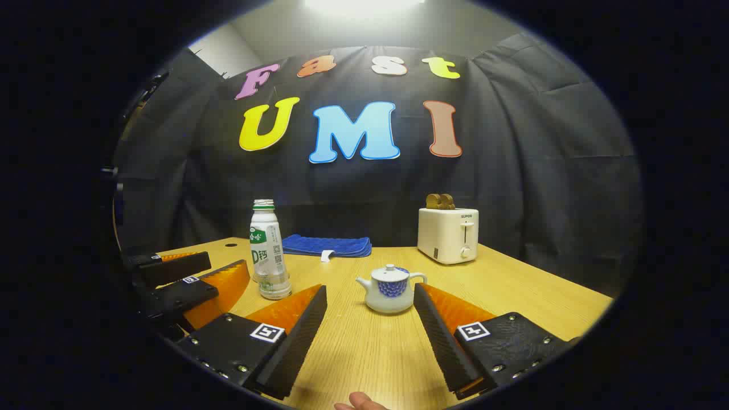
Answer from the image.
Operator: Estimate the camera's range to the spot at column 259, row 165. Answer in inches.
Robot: 27.9in.
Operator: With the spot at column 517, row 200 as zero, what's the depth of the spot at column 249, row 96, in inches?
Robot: It's 8.3in deeper.
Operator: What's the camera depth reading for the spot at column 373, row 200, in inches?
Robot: I'd estimate 27.4in.
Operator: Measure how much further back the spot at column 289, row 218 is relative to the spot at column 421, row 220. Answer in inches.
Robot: The spot at column 289, row 218 is farther by 5.1in.
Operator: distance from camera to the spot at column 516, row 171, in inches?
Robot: Looks like 20.5in.
